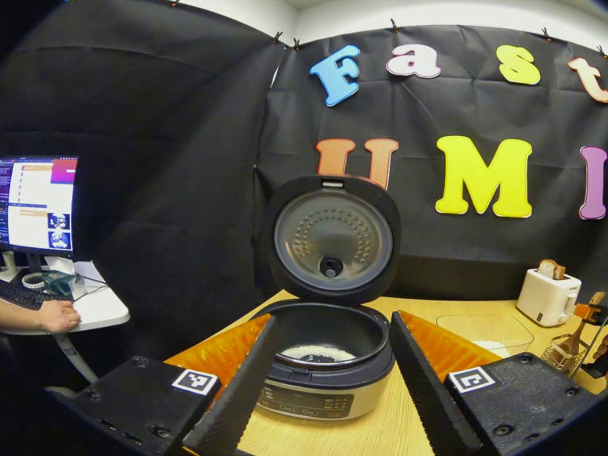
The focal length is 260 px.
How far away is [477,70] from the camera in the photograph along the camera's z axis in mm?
542

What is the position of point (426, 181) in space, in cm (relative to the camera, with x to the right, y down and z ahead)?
(39.1, -16.6, 70.9)

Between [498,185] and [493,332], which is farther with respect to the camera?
[498,185]

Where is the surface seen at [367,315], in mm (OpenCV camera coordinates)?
(96, 160, 362)

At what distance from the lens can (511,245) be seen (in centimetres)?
58.2

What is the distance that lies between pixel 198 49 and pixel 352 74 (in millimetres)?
659

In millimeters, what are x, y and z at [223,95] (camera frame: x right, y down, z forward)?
(-350, -599, 836)

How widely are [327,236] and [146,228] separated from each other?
705 millimetres

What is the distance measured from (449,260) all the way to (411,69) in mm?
807

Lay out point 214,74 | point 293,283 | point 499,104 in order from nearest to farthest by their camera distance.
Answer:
point 293,283, point 499,104, point 214,74

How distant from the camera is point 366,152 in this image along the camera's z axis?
2.643 feet

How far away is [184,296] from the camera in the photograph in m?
0.86

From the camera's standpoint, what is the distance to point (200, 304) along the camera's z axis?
91.1 centimetres

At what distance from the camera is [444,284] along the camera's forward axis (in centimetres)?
72.0

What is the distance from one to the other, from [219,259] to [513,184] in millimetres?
1100

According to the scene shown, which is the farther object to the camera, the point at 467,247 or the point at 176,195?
the point at 176,195

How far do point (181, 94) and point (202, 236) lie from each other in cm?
62.1

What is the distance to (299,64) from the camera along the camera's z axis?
3.058ft

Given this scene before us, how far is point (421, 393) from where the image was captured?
7.3 centimetres

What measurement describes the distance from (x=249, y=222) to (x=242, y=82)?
2.272 feet

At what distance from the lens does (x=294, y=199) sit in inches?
14.38

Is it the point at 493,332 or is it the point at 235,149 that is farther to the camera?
the point at 235,149

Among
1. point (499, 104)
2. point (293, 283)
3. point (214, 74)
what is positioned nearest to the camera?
point (293, 283)
